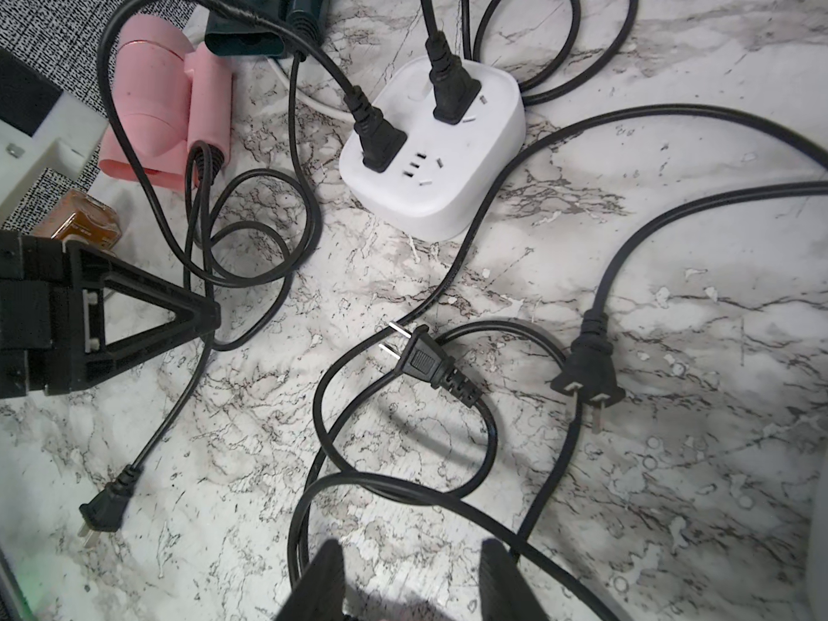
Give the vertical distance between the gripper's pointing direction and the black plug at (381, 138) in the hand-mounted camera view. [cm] 8.4 up
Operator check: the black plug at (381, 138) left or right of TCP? left
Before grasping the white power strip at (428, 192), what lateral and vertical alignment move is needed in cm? 0.7 to the right, 5.9 up
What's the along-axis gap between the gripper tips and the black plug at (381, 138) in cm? 19.8
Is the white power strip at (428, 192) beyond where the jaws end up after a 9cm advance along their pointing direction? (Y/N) Y
